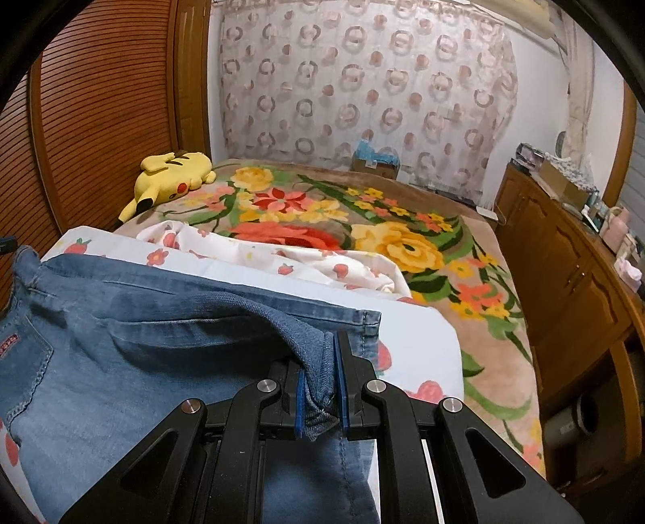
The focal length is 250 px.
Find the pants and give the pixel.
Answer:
(121,343)

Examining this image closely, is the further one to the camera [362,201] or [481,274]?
[362,201]

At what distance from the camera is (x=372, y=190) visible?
1.024 metres

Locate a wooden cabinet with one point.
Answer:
(564, 262)

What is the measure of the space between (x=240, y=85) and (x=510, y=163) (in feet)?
6.942

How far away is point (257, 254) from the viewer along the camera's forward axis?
56.2 centimetres

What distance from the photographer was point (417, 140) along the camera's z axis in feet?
4.771

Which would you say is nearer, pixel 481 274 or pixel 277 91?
pixel 481 274

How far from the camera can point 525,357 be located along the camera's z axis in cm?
44.8

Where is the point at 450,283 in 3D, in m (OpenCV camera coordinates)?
(0.367, 0.025, 0.635)

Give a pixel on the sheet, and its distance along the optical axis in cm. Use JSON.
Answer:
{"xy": [415, 335], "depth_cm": 20.3}

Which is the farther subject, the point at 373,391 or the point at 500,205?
the point at 500,205

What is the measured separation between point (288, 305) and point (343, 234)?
0.647 m

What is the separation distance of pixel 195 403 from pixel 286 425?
29 millimetres

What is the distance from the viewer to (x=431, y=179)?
1.574m

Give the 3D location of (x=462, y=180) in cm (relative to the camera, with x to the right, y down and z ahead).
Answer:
(102.8, -68.1, 148.8)

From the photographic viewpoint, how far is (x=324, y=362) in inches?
3.59

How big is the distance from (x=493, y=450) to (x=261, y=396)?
72 millimetres

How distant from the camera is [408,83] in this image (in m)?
1.205

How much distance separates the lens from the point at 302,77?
1331 millimetres
